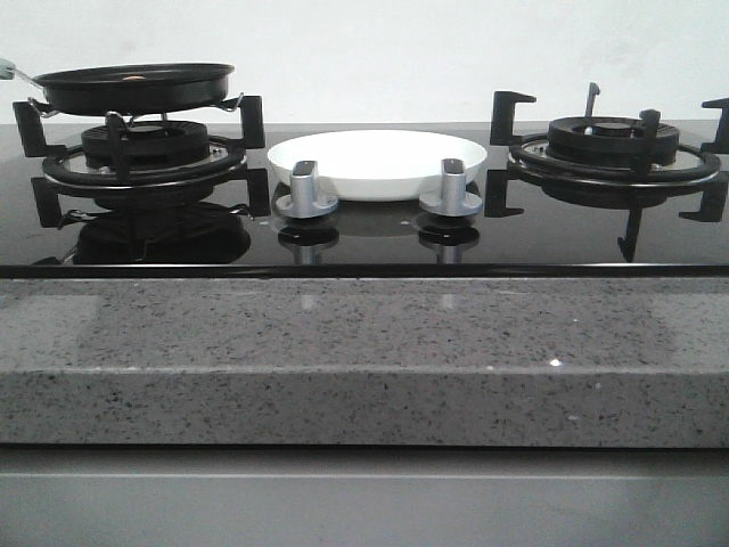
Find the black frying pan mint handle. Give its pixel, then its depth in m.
(114, 89), 0.427 m
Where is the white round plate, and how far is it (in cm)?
(346, 156), 55.4 cm
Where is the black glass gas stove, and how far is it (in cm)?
(222, 198), 83.6 cm
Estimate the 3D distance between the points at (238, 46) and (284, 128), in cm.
12.1
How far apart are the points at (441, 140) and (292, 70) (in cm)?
32.7
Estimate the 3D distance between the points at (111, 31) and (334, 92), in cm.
30.8
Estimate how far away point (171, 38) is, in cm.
75.4
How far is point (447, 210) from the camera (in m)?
0.350
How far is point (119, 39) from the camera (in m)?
0.756
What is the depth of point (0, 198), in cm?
84.4
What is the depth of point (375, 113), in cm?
78.2
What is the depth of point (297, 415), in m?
0.242
